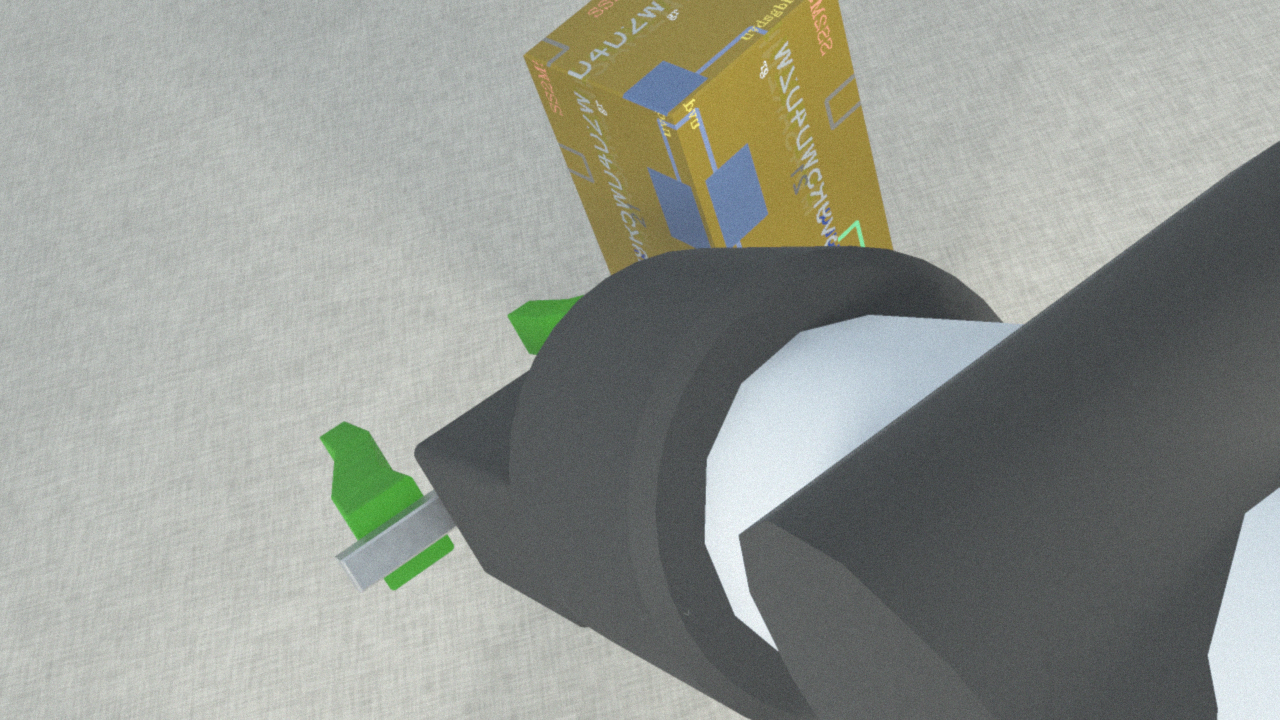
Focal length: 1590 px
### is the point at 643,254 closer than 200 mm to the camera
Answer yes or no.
no

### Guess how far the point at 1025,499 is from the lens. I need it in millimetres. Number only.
144

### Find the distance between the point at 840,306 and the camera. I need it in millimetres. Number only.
232

